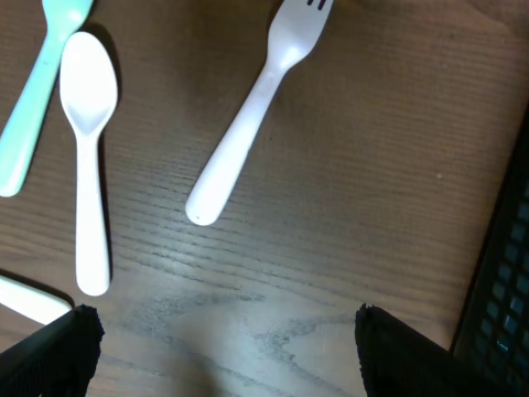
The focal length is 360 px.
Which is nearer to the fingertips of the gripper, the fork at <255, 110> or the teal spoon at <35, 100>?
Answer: The fork.
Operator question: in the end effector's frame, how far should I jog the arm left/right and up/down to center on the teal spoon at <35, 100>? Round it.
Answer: Left: 11 cm, up: 3 cm.
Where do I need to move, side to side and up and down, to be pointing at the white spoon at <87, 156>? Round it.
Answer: Left: 8 cm, up: 0 cm.
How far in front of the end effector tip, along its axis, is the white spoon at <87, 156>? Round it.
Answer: About 13 cm.
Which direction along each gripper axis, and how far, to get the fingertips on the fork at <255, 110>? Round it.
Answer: Right: 2 cm, up: 3 cm, forward: 14 cm.
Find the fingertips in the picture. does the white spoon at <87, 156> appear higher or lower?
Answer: Higher.
